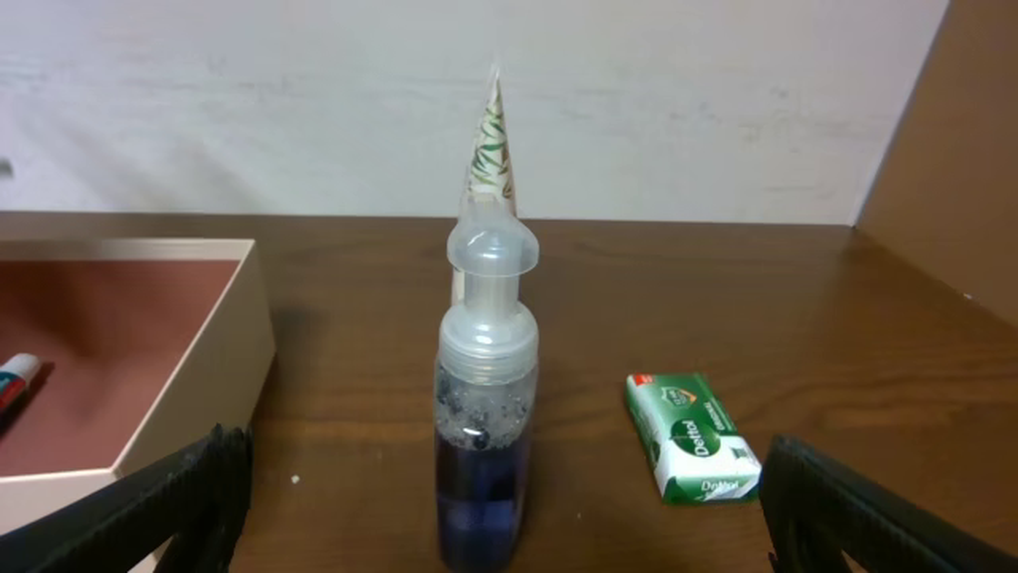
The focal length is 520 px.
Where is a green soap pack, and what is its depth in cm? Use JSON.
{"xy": [705, 463], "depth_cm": 28.1}
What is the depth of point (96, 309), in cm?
34.2
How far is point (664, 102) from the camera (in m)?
0.570
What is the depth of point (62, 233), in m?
0.521
